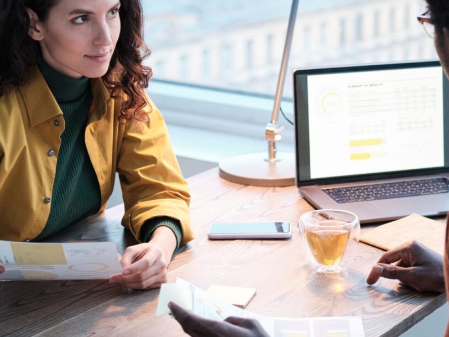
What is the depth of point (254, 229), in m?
1.600
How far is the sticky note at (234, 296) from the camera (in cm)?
131.8
